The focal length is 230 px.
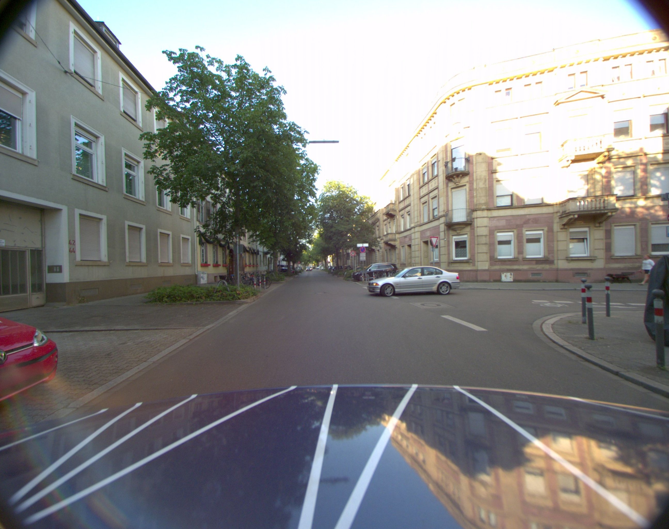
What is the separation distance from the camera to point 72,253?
30.5 ft

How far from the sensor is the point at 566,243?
15.0 meters

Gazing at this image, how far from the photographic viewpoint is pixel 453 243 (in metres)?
17.6

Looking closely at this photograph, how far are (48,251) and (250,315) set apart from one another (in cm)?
819

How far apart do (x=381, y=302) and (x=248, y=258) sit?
94.1 feet

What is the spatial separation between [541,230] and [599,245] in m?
3.11

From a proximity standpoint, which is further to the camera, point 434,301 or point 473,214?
point 473,214

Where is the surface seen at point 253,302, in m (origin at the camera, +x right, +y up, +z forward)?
(-3.84, -1.64, 10.97)

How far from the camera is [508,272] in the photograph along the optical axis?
628 inches

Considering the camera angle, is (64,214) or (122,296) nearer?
(64,214)

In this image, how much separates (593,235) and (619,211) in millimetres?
2005

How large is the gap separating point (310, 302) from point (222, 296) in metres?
3.82

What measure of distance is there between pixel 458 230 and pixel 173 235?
19948 millimetres

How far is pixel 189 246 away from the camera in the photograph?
715 inches

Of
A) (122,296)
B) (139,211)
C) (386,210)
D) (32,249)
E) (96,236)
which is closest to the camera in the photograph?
(32,249)

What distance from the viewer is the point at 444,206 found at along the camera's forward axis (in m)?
18.1

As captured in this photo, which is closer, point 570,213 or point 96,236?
point 96,236

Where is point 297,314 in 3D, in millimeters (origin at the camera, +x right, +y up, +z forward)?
(-1285, -1621, 7953)

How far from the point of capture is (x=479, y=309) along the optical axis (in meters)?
8.24

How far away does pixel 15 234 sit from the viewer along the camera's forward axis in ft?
26.3

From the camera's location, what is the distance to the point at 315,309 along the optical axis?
8.82 meters

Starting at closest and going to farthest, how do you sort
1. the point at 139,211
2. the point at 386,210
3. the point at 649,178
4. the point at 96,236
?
1. the point at 96,236
2. the point at 139,211
3. the point at 649,178
4. the point at 386,210

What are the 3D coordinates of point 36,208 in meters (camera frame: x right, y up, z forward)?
(-10.40, 2.03, 8.15)
